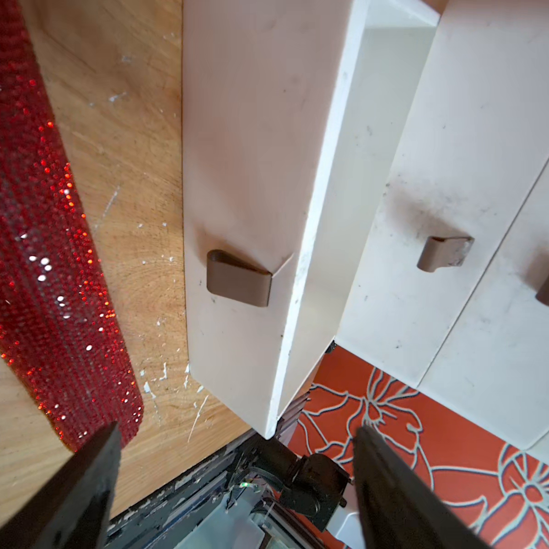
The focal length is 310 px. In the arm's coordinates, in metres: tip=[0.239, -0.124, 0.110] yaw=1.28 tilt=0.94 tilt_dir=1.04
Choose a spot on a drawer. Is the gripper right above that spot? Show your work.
Drawer: at (516, 56)
Where the gripper would land: (78, 313)
Error right in the image ≈ 0.212 m
Error up in the image ≈ 0.080 m
Image right, in the arm's axes = (cos(yaw), sin(yaw)) = (cos(1.28), sin(1.28)) = (0.287, 0.958)
Image up, in the arm's axes = (-sin(yaw), cos(yaw)) = (-0.958, 0.287)
Move = error right · image right + error up · image up = 0.212 · (0.287, 0.958) + 0.080 · (-0.958, 0.287) = (-0.016, 0.226) m
New position = tip + move = (0.239, -0.124) + (-0.016, 0.226) = (0.223, 0.102) m
Length of the move = √((-0.016)² + 0.226²) = 0.227 m
Lined up (within 0.02 m)? 0.227 ≥ 0.02, so no
